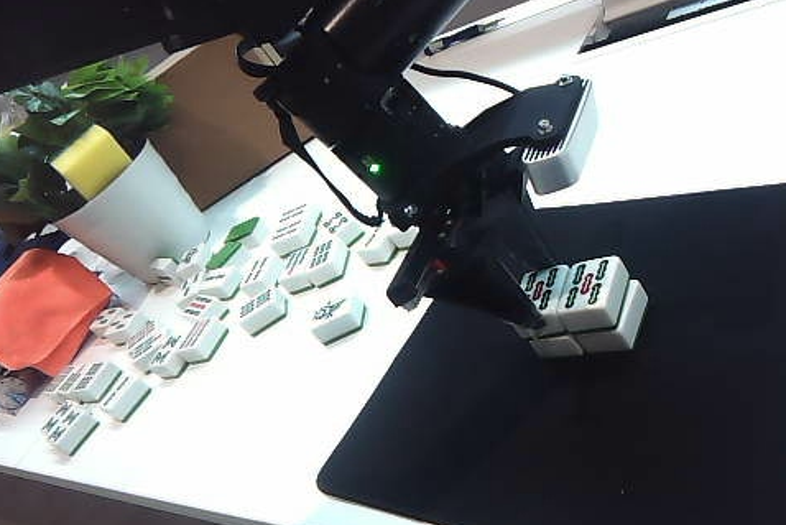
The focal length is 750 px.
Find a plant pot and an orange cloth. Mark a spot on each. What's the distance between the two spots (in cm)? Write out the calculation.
Plant pot: pixel (145, 218), depth ≈ 94.9 cm
Orange cloth: pixel (32, 320), depth ≈ 93.9 cm
Gap across the image ≈ 18.8 cm
Depth gap = 94.9 − 93.9 = 1.0 cm
Distance = √(gap across the image² + depth gap²) = √(18.8² + 1.0²) = 18.8 cm
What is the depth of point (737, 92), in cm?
60.0
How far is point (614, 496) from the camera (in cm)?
40.2
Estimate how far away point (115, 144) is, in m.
0.902
